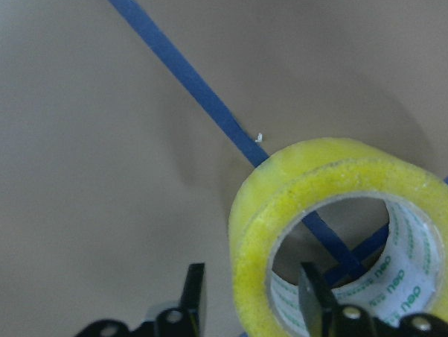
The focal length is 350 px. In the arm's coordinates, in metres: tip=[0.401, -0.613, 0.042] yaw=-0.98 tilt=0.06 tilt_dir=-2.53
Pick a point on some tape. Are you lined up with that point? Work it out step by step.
Tape: pixel (415, 275)
Going straight down, the gripper lands at: (251, 282)
Offset right in the image ≈ 0.085 m
Offset up in the image ≈ -0.006 m (as if seen from straight overhead; perspective puts the point's pixel above the landing spot)
Image right, in the arm's axes = (cos(yaw), sin(yaw)) = (cos(-0.98), sin(-0.98)) = (0.557, -0.830)
Image up, in the arm's axes = (-sin(yaw), cos(yaw)) = (0.830, 0.557)
Move = offset right × image right + offset up × image up = 0.085 × (0.557, -0.830) + (-0.006) × (0.830, 0.557) = (0.042, -0.074) m
Target = tip + move = (0.401, -0.613) + (0.042, -0.074) = (0.443, -0.687) m
Distance to move = √(0.042² + (-0.074)²) = 0.085 m
Lined up (within 0.02 m)? 0.085 ≥ 0.02, so no
